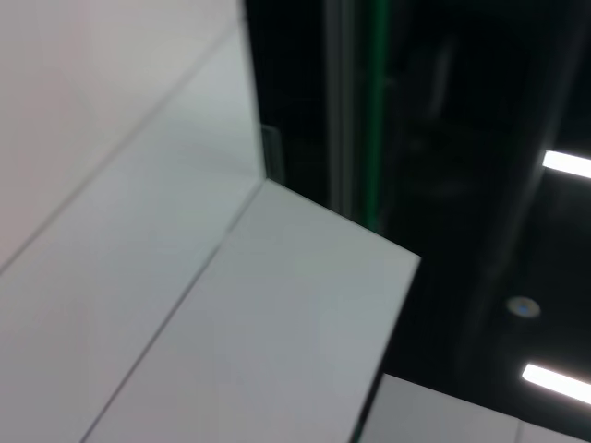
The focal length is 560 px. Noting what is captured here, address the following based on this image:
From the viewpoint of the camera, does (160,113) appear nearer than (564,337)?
Yes

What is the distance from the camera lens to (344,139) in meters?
2.952

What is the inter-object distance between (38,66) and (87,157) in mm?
141

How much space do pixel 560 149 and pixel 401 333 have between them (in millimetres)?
1343

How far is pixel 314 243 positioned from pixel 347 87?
178.7 cm

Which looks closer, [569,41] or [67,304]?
[67,304]

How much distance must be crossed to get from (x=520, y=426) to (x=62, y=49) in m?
1.241

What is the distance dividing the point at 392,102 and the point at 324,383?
2.478 metres

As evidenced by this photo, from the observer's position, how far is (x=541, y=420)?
9.702ft

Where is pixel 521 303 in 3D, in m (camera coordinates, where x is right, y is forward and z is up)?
(1.330, 3.254, -0.454)

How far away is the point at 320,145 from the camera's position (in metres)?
3.121

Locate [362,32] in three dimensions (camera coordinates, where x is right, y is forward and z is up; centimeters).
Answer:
(34.4, 266.2, 90.2)

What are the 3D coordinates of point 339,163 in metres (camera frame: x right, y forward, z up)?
(0.272, 3.059, 0.330)

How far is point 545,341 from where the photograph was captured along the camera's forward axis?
3.170 metres

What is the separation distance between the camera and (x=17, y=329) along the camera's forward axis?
699 millimetres

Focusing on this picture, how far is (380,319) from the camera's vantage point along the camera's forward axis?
1.085 metres

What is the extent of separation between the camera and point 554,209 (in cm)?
336.5

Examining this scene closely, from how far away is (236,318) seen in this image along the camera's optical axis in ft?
3.345

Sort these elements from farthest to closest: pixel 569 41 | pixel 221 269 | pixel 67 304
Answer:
pixel 569 41 > pixel 221 269 > pixel 67 304

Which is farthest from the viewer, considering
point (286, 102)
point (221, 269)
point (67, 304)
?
point (286, 102)

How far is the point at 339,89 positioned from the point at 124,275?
2082 millimetres

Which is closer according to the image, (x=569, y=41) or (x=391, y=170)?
(x=569, y=41)

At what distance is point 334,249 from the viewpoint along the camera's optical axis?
115.0 cm
